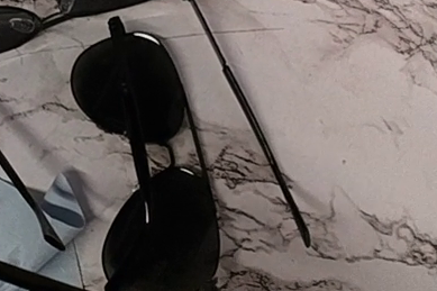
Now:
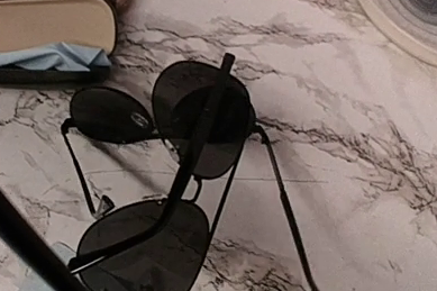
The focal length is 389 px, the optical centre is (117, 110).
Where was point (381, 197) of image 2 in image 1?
[356, 41]
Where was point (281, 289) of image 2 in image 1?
[244, 172]
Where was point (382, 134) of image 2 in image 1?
out of view
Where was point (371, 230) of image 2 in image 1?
[352, 83]
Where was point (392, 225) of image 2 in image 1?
[378, 74]
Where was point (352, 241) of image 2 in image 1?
[329, 98]
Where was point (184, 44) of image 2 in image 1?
out of view
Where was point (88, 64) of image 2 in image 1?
out of view
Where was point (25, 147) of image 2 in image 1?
out of view
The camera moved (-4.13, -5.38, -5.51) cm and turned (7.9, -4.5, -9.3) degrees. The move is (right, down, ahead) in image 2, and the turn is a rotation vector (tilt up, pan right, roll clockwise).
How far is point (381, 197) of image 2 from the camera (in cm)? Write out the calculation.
Same point in image 1: (356, 41)
Lens distortion: too large to triangulate
Depth by eye ≈ 23.6 cm
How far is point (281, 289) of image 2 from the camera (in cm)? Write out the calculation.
Same point in image 1: (244, 172)
Lens distortion: too large to triangulate
Depth by eye ≈ 22.3 cm
